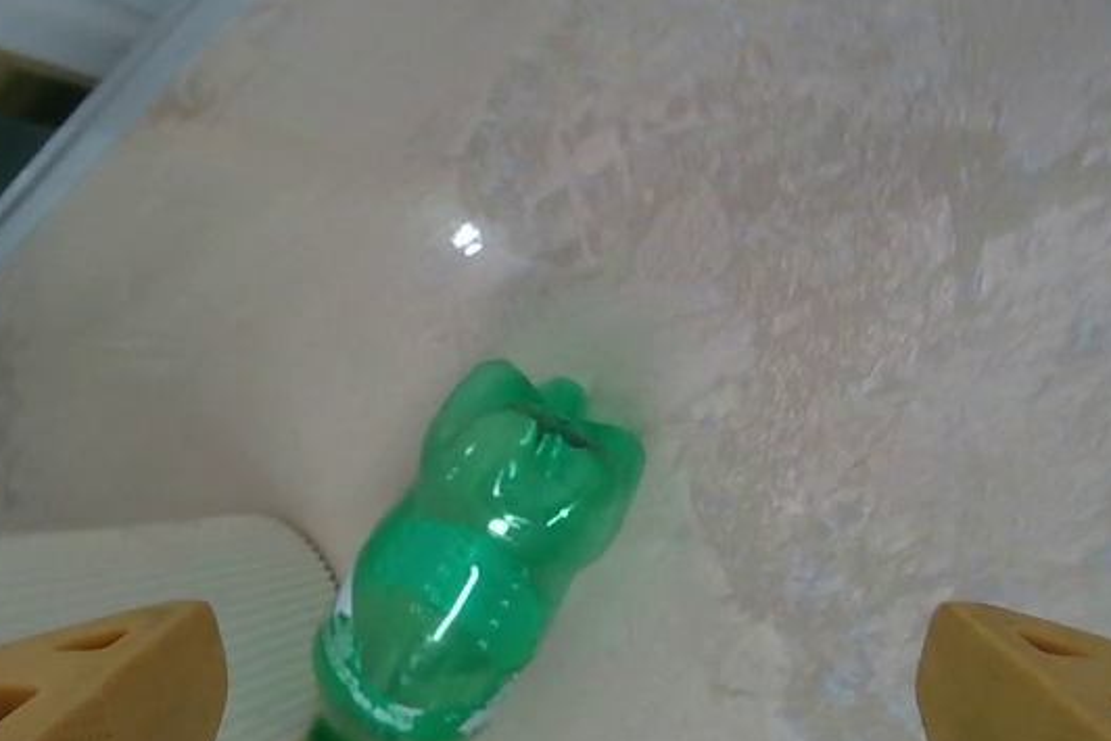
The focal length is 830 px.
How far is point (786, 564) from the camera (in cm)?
22.9
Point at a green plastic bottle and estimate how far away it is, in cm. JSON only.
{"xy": [521, 495], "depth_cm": 21.8}
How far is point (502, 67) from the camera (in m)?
0.288
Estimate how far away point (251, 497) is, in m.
0.351
